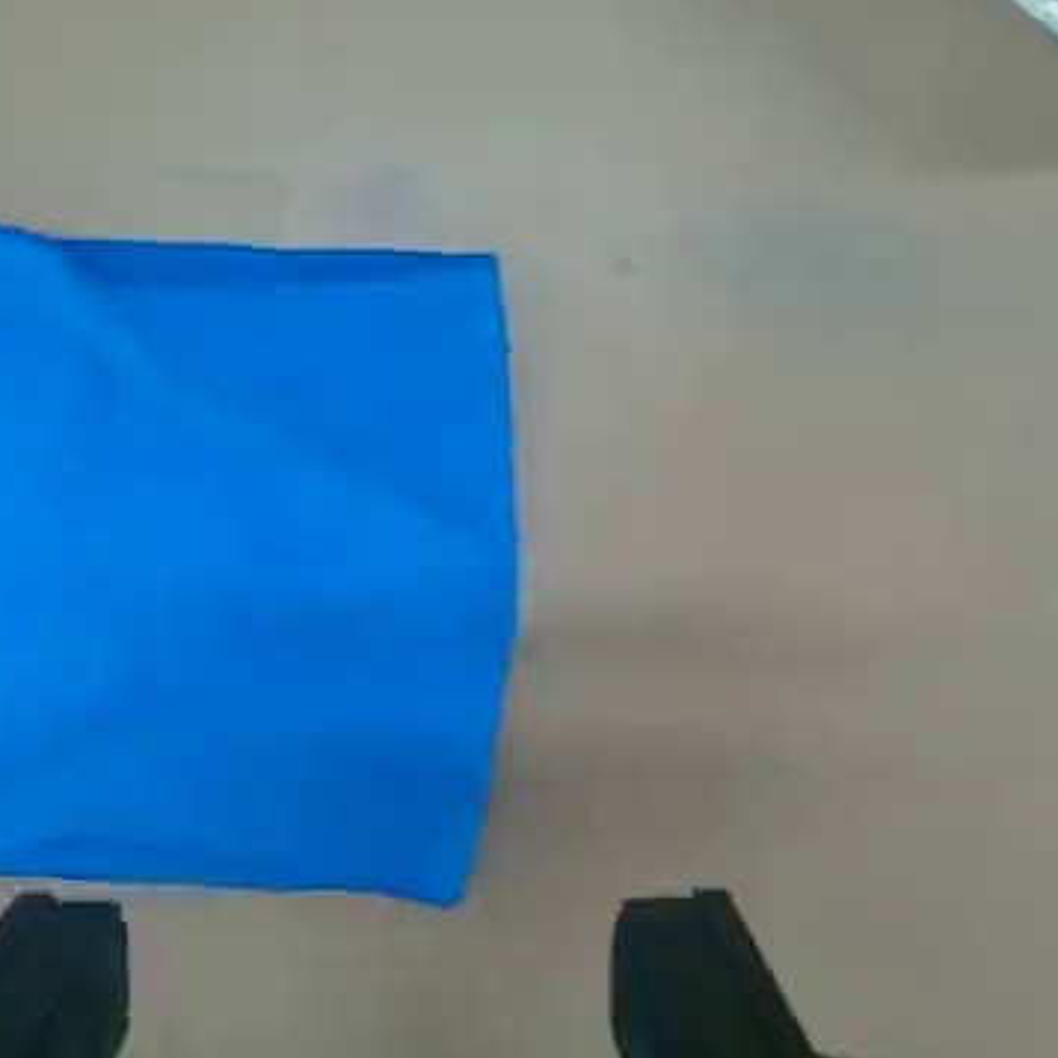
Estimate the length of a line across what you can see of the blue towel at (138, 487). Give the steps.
True span ≈ 34.4 cm
Edges: (113, 879), (154, 243)
Span in the image = √((154 - 113)² + (879 - 243)²) = 637 px
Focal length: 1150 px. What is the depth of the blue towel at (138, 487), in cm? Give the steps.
Depth = focal length × true span / span in the image = 1150 × 34.4 / 637 = 62.1 cm
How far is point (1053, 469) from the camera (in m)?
0.606
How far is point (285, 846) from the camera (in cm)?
62.9
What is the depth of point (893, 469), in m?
0.606
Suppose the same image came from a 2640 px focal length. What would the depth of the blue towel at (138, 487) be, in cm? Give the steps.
Depth = focal length × true span / span in the image = 2640 × 34.4 / 637 = 142.6 cm
